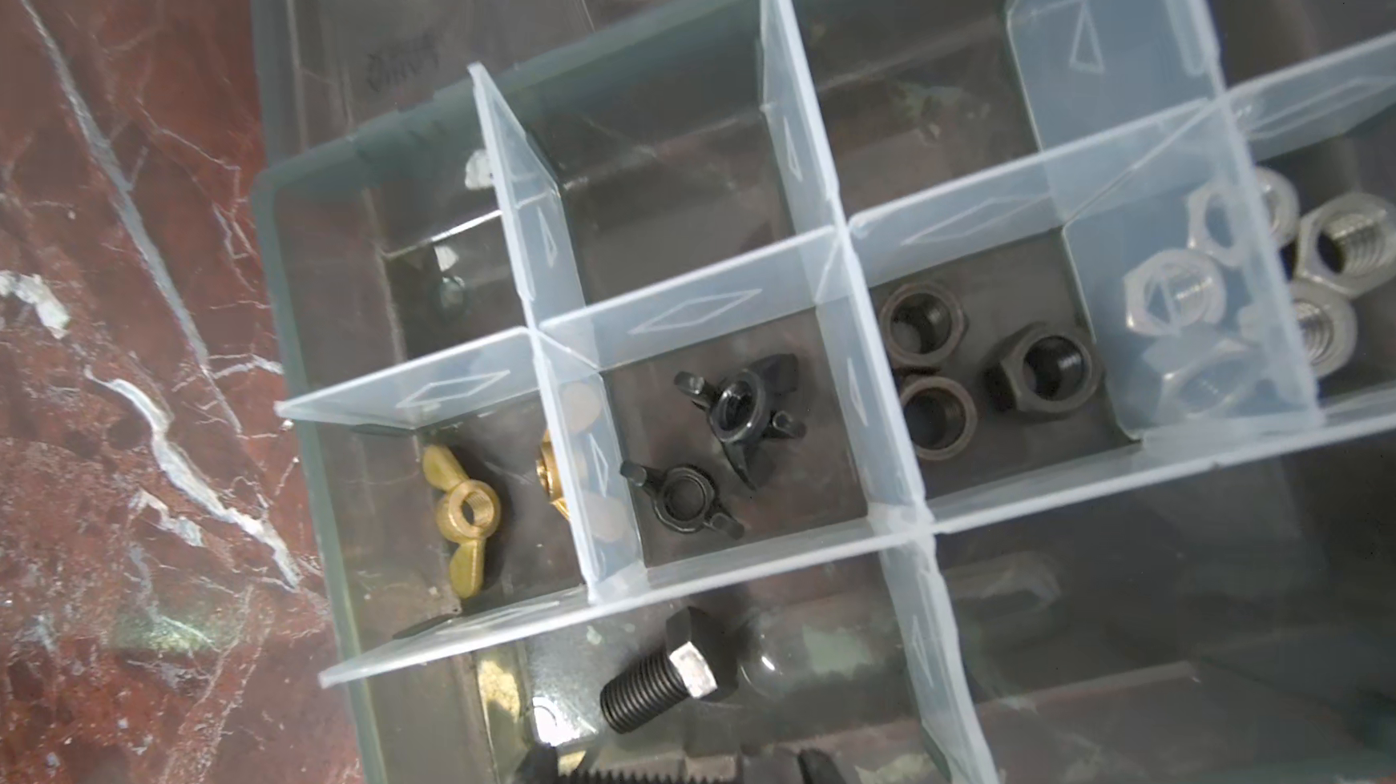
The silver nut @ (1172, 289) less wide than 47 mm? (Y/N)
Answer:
Y
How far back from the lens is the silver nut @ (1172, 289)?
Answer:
125 mm
